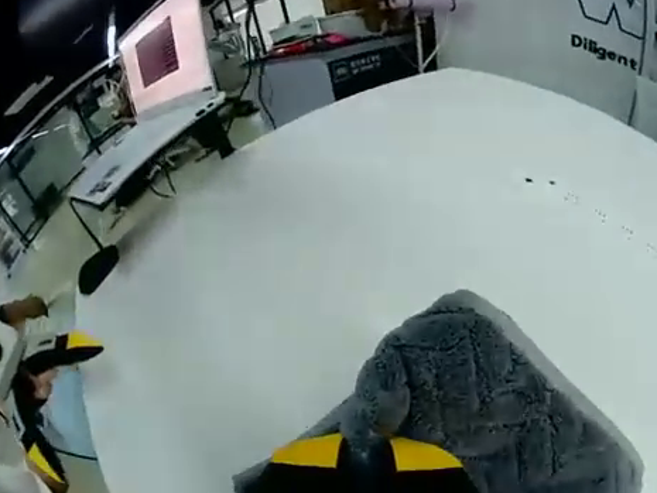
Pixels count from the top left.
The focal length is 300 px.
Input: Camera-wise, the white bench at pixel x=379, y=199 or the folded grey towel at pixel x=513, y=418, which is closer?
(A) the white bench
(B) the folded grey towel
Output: B
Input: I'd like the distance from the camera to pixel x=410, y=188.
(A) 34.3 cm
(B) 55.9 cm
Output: A
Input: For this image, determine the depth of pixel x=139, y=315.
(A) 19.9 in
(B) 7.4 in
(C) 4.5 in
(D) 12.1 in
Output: D
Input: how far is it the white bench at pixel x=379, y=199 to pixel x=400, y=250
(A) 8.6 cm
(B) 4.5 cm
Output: A
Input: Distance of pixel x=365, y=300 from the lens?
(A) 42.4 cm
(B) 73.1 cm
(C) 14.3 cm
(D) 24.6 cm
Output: D
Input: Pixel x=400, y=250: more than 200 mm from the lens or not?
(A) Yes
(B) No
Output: A
